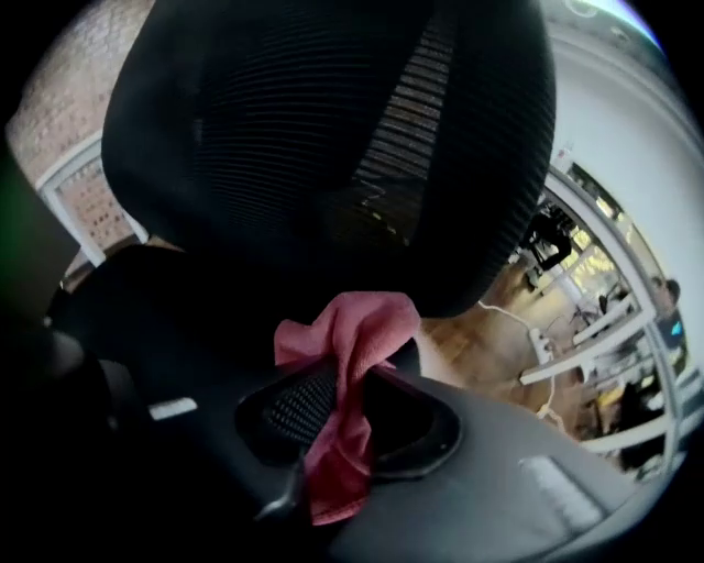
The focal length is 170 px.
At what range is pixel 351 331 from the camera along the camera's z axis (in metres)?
0.107

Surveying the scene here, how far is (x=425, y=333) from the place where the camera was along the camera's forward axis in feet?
2.293

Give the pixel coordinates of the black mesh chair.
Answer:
(330, 143)

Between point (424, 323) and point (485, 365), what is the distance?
0.394 m

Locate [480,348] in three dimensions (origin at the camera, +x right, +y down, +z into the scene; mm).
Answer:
(639, 366, 683)

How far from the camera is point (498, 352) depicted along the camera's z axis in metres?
0.675

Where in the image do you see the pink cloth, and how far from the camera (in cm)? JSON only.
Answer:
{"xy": [358, 330], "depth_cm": 10.7}

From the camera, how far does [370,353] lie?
3.96 inches

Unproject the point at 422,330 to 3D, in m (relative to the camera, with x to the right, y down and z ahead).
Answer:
(0.316, 0.250, 0.707)

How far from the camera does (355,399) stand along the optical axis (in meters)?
0.095

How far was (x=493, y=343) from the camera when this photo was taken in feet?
2.313

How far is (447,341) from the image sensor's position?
0.687 meters

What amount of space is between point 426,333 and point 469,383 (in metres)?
0.305

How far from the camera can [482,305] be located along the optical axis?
0.859m
